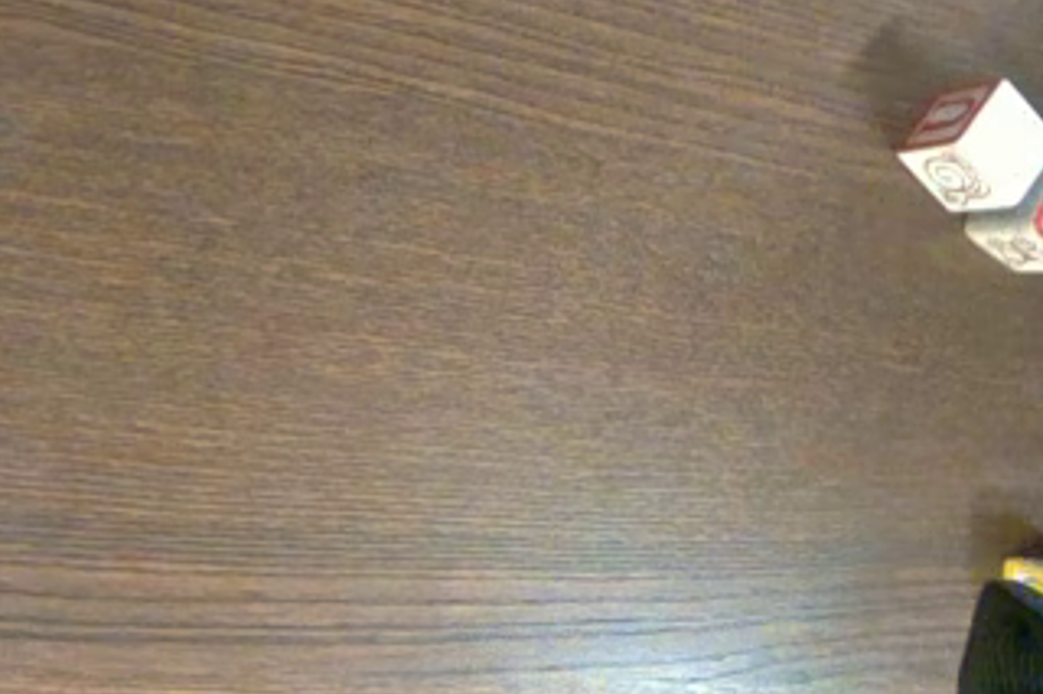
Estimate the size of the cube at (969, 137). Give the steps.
Physical span ≈ 4.2 cm
Endpoints: (932, 100), (1022, 190)
Apparent span = √((1022 − 932)² + (190 − 100)²) = 127 px
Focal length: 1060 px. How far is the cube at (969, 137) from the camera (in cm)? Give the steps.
Depth = focal length × physical span / apparent span = 1060 × 4.2 / 127 = 35.1 cm
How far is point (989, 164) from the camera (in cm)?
33.8
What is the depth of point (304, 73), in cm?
30.6
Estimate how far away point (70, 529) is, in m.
0.286
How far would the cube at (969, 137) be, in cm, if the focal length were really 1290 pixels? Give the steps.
Depth = focal length × physical span / apparent span = 1290 × 4.2 / 127 = 42.7 cm
